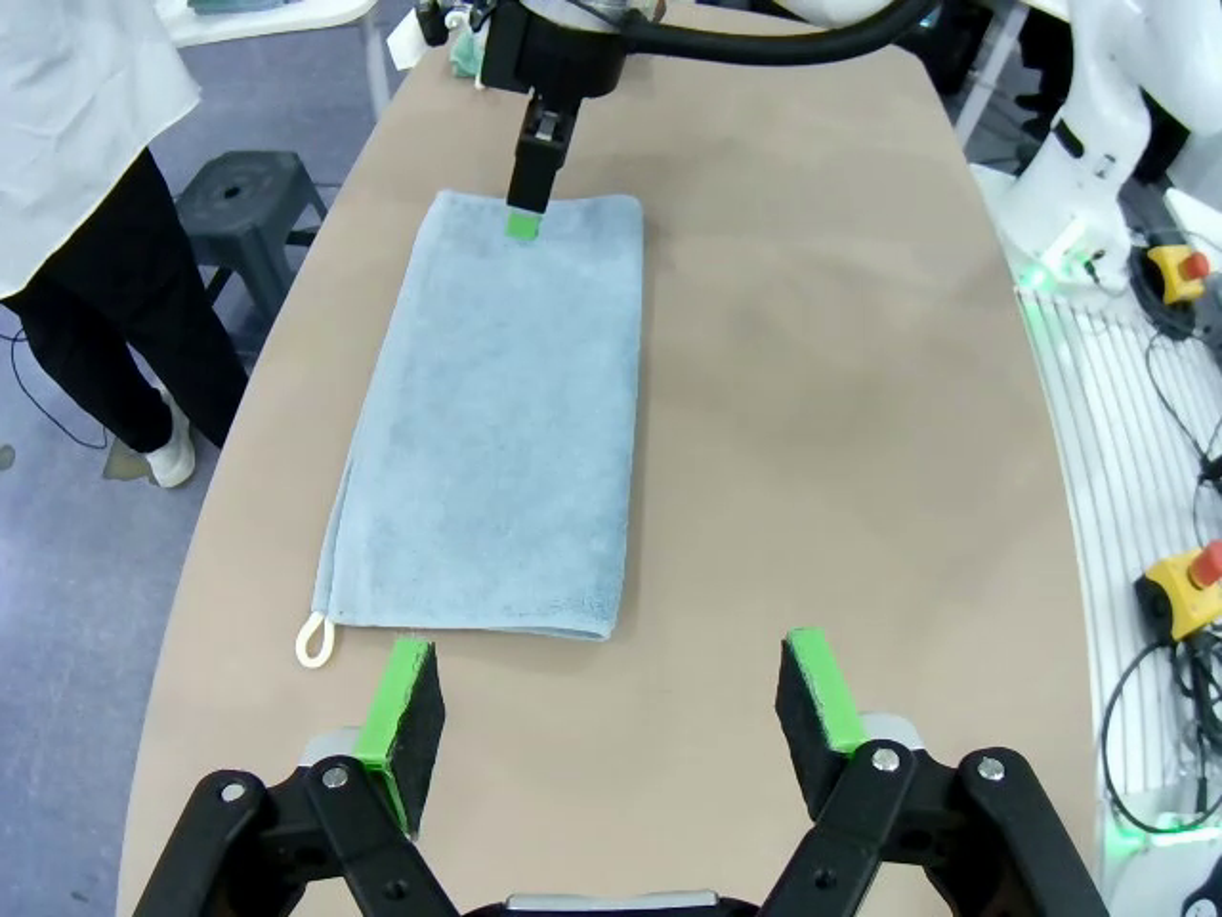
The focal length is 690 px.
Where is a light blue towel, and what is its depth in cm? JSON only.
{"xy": [482, 511], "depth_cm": 40.5}
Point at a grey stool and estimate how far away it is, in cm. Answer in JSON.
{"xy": [243, 201], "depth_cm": 117.8}
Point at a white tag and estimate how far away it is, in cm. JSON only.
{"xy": [405, 42], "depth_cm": 37.7}
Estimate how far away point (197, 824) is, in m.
0.077
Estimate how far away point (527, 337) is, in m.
0.465
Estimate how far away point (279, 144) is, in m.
1.888
